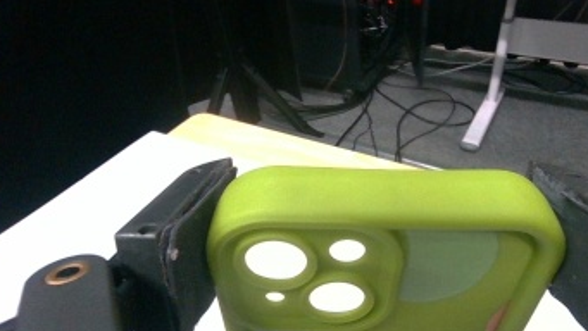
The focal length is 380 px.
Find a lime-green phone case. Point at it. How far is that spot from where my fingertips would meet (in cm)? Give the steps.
Where the fingertips would meet: pixel (368, 183), depth ≈ 11.2 cm
Lime-green phone case: pixel (383, 269), depth ≈ 7.7 cm
Ahead = object depth - fingertip depth = 7.7 - 11.2 = -3.5 cm
Right of the fingertips ≈ 0.0 cm
Down from the fingertips ≈ 1.6 cm
Total distance = sqrt(ahead^2 + right^2 + down^2) = sqrt((-3.5)^2 + 0.0^2 + 1.6^2) = 3.8 cm
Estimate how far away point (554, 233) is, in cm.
7.4
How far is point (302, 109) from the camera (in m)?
1.723
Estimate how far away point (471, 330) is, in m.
0.091
